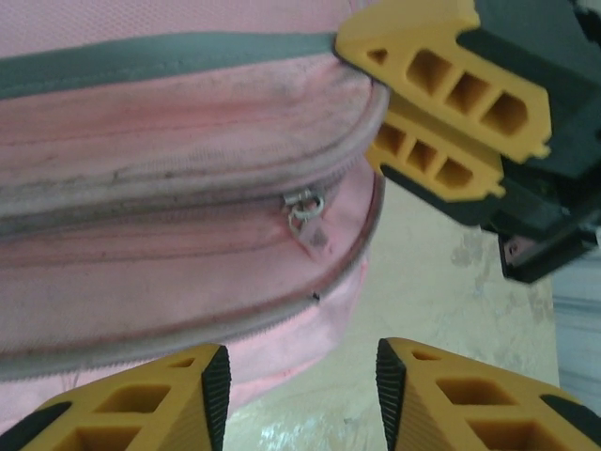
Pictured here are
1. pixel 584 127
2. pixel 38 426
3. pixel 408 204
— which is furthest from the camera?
pixel 408 204

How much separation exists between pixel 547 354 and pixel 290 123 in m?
0.587

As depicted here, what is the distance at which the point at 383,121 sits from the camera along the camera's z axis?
109mm

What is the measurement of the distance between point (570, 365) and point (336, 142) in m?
0.659

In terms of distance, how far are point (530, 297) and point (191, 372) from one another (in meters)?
0.543

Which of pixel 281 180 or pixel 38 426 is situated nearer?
pixel 38 426

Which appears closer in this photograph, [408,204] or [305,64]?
[305,64]

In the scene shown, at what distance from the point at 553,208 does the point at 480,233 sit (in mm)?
365

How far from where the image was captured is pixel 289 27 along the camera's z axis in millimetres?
99

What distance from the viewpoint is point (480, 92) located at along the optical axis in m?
0.087

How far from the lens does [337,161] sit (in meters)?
0.096

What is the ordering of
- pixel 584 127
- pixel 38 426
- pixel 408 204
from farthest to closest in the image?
pixel 408 204
pixel 584 127
pixel 38 426

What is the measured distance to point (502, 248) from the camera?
14.2cm

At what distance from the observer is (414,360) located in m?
0.078

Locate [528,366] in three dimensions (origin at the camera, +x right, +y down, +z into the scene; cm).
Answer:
(30.8, 18.8, 48.6)

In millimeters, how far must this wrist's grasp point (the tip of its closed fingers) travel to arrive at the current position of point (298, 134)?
58

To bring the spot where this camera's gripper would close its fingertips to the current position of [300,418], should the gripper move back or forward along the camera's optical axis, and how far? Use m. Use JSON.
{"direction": "forward", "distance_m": 0.208}

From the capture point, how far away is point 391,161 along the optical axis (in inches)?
4.38

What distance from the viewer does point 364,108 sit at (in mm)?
97

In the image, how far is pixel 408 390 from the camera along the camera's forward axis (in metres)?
0.070

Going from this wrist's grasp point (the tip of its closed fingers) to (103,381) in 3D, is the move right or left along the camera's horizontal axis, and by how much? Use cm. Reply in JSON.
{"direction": "left", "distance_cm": 4.0}

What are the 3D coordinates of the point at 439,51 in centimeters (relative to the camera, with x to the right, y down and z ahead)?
(3.2, -3.9, 8.3)

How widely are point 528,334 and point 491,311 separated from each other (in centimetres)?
9.4

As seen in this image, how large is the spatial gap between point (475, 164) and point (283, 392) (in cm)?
25.2

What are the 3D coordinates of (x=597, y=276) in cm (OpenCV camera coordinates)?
(43.2, 7.3, 52.4)

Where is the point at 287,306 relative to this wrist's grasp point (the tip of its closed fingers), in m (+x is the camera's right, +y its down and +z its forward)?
(-0.005, -0.007, 0.030)

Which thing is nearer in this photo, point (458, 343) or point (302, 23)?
point (302, 23)
